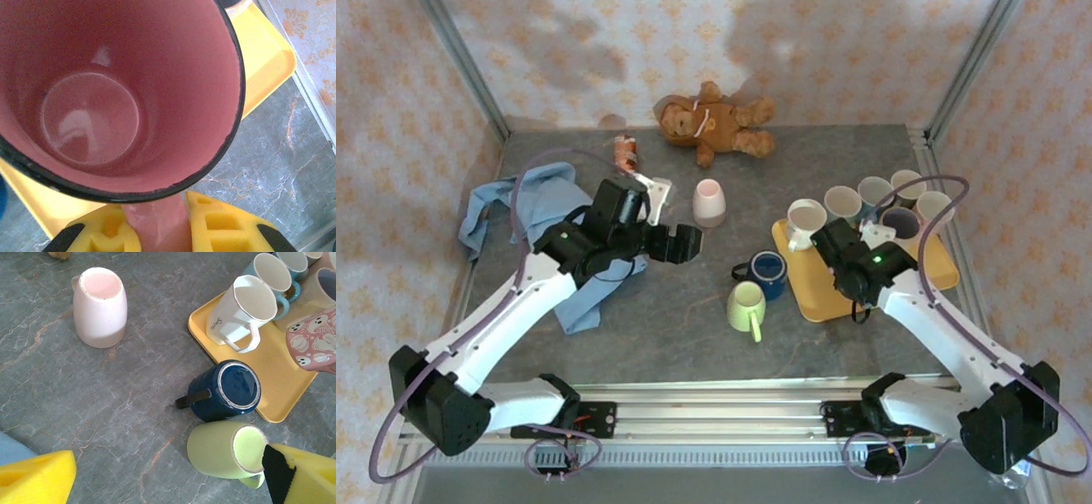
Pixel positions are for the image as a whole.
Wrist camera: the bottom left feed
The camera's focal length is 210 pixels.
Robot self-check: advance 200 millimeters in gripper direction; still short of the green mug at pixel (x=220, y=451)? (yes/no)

No

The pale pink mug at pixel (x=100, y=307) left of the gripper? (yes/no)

Yes

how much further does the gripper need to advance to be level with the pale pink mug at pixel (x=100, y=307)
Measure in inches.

The pale pink mug at pixel (x=100, y=307) lies ahead of the gripper tips, along the gripper axis, by 7.9 inches.

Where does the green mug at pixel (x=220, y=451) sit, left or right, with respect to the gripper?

To line up with the green mug at pixel (x=220, y=451), the gripper must shift right.

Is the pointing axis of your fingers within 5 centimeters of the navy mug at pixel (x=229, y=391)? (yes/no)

No

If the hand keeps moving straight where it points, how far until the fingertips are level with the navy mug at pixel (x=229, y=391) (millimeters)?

The axial distance from the jaws to the navy mug at pixel (x=229, y=391) is 183 millimeters.

